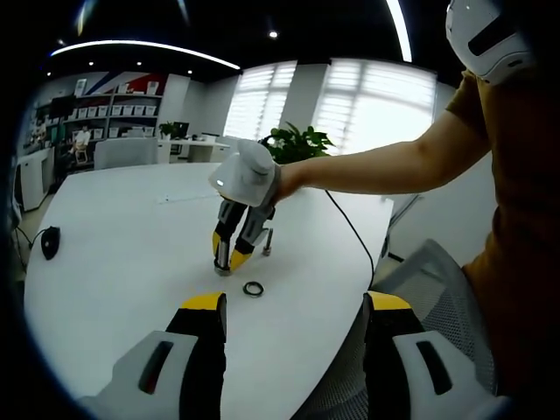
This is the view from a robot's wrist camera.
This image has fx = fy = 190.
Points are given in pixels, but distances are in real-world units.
**Question:** I want to know how far pixel x=287, y=112 is from pixel x=332, y=169.
**Answer:** 3090 millimetres

**Question:** How far back from the lens is pixel x=239, y=275?
**Answer:** 313 millimetres

**Question:** What distance separates pixel x=287, y=112 from the camera?
**Answer:** 2830 millimetres

**Question:** In this picture, how far from the camera is pixel x=332, y=169?
**Answer:** 260 millimetres

